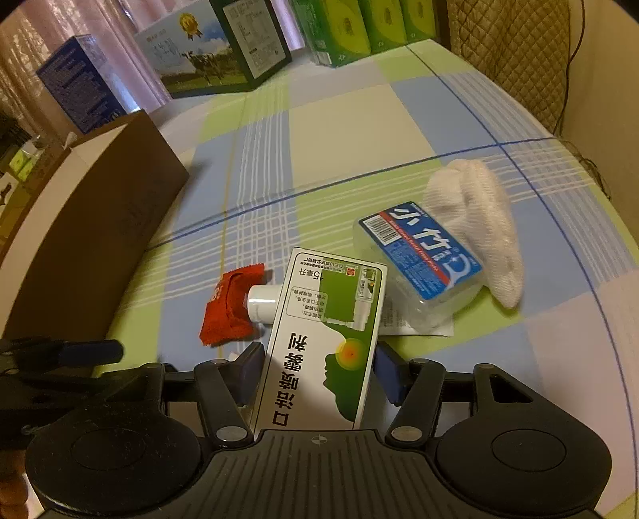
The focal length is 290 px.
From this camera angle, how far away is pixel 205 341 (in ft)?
0.716

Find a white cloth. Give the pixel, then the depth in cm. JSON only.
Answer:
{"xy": [479, 223], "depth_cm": 14.8}

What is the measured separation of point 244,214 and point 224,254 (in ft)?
0.151

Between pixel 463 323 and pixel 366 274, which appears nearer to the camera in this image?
pixel 366 274

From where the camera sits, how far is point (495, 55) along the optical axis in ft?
1.468

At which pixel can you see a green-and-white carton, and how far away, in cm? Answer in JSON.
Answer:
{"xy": [327, 347], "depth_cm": 13.6}

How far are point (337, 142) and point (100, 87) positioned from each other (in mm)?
438

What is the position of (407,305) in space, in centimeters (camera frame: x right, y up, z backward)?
(5.2, -1.7, -17.0)

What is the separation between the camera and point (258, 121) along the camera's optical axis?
1.230 feet

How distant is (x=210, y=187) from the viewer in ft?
1.077

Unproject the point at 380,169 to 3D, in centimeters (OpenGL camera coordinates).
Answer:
(6.0, 10.3, -27.1)

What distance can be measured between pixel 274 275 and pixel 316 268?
10.3cm

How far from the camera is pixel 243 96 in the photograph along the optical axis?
1.432 ft

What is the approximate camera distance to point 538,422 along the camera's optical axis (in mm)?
51

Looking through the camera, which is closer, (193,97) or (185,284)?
(185,284)

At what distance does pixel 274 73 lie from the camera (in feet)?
1.493

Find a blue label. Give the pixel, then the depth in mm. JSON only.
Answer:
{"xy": [419, 255], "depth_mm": 173}

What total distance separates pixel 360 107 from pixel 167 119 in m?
0.409

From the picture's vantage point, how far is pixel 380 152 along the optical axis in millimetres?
282

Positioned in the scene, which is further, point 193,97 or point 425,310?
point 193,97
